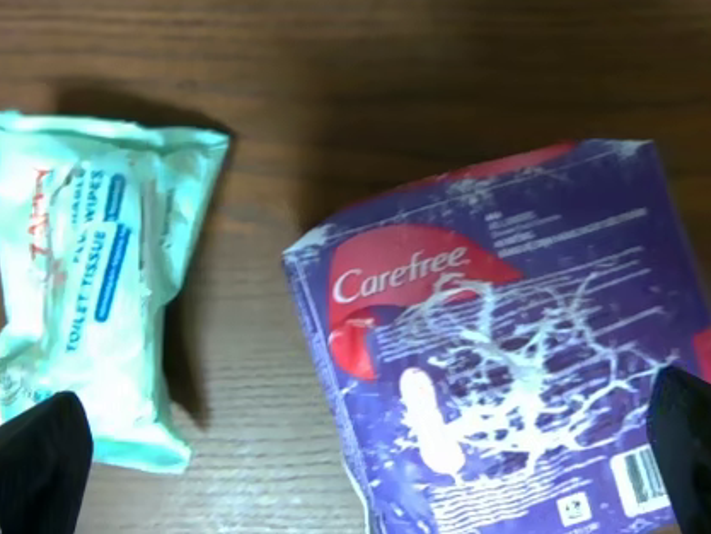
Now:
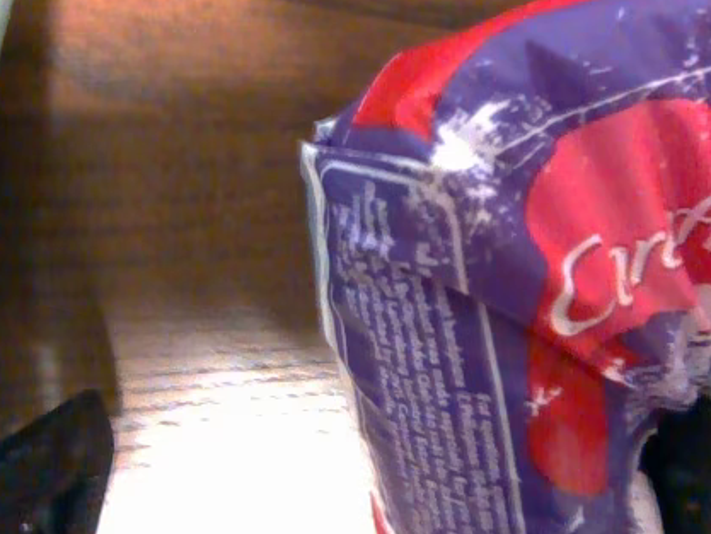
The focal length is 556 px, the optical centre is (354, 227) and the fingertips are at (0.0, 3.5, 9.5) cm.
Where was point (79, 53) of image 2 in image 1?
[234, 207]
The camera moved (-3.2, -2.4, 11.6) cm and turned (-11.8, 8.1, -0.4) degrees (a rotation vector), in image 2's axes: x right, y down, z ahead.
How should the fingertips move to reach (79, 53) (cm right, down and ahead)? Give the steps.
In image 1: (234, 207)
Lens distortion: small
Corrected for the turn = (234, 207) rotated by (11.8, -8.1, 0.4) degrees = (144, 85)
Parallax in x = 144 - 79 = 65 px
Pixels from centre = 144 - 354 = -210 px
Depth = (focal length * move right - pixels from centre * move ahead) / parallax = (556 * (-3.2) - (-210) * 11.6) / 65 = (-1779.2 - (-2436)) / 65 = 656.8 / 65 = 10.1 cm
Right of the camera = (x - centre x) * depth / focal length = (79 - 354) * 10.1 / 556 = -5.0 cm
Down from the camera = (y - centre y) * depth / focal length = (53 - 227) * 10.1 / 556 = -3.2 cm
From the fingertips = (right, down, depth) - fingertips = (-5.0, -3.2, 10.1) - (0.0, 3.5, 9.5) = (-5.0, -6.7, 0.6) cm
Between the fingers? no
